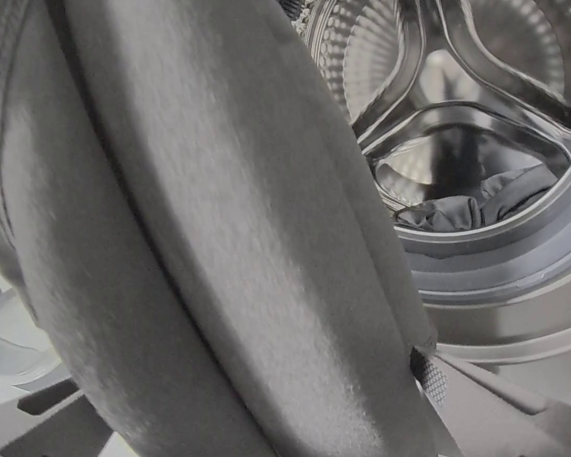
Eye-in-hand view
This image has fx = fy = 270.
Input: closest to cam between pixel 502,226 and pixel 441,130?
(A) pixel 441,130
(B) pixel 502,226
Output: B
Input: In this picture, how far from the camera is pixel 431,308?
(A) 35cm
(B) 22cm
(C) 93cm
(D) 57cm
Output: B
Input: Is pixel 431,172 less than 25cm from the camera?
(A) Yes
(B) No
Output: B
Input: quick q: pixel 388,171 under 90cm from the cam?
(A) Yes
(B) No
Output: A
Input: How far back from the lens is pixel 380,105?
(A) 77cm
(B) 24cm
(C) 43cm
Output: C
Input: How much is the distance from pixel 388,171 to pixel 417,93?
(A) 154cm
(B) 16cm
(C) 73cm
(D) 34cm
Output: B
Input: Determine whether pixel 417,93 is positioned at a distance of less than 30cm from the camera.
(A) Yes
(B) No
Output: B
